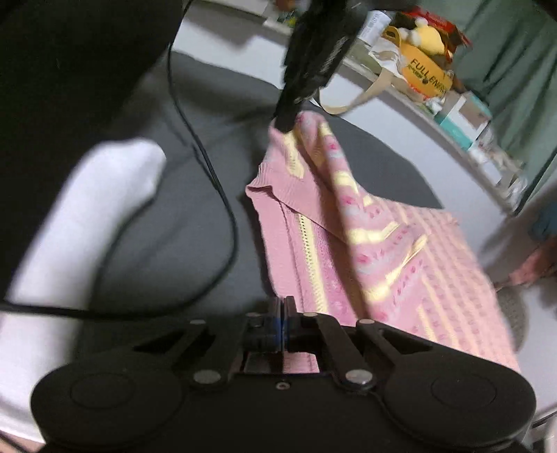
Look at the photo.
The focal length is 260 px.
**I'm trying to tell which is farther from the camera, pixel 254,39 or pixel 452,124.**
pixel 452,124

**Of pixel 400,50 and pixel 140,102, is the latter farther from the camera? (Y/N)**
N

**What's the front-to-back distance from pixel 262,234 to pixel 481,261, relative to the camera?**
0.940 m

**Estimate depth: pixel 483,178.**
0.739 m

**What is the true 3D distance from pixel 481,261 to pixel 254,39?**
1.479 m

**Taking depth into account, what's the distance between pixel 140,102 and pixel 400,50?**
0.943 m

